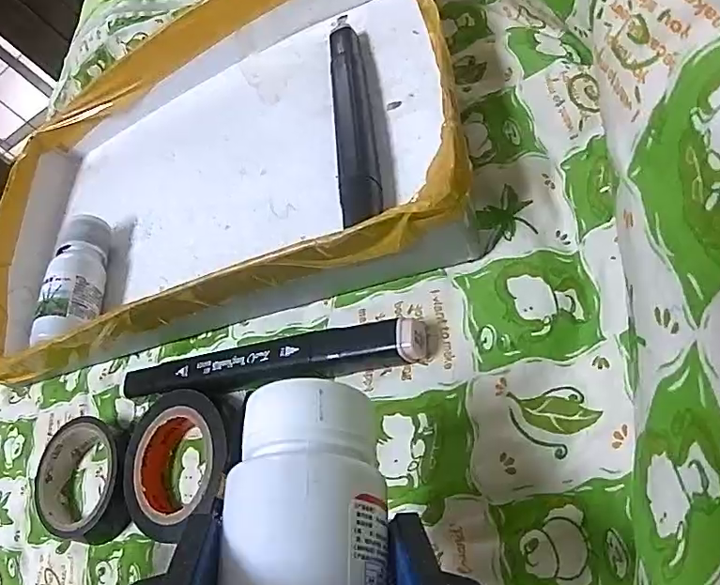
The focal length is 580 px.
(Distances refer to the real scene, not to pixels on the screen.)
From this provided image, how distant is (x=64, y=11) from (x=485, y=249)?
1447 mm

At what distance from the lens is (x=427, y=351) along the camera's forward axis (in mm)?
184

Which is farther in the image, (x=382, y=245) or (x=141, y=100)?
(x=141, y=100)

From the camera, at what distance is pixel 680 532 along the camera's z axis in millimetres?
78

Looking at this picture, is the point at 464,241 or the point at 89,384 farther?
the point at 89,384

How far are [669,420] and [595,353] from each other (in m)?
0.073

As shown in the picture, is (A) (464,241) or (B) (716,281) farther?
(A) (464,241)

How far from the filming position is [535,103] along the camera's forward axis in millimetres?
206

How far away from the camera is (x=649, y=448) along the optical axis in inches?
3.75

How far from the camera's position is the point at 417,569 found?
3.64 inches

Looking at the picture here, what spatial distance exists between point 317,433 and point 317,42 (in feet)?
0.820

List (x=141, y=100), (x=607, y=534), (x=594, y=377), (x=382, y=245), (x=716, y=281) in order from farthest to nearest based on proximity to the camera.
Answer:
(x=141, y=100), (x=382, y=245), (x=594, y=377), (x=607, y=534), (x=716, y=281)

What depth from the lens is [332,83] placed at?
259 mm

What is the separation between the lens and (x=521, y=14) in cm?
23.3

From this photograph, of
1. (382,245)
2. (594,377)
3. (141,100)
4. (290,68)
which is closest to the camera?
(594,377)

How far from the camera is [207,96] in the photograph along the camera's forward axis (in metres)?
0.331

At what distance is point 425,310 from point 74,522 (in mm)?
188

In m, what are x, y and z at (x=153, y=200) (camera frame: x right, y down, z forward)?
(-0.116, -0.055, 0.312)

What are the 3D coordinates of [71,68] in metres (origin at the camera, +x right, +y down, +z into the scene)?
(-0.212, -0.179, 0.377)

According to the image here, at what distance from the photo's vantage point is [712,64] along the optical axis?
0.271 feet

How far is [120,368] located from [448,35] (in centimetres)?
22.6

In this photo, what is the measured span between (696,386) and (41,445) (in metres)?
0.296

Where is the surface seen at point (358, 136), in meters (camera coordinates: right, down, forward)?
(0.000, -0.065, 0.234)
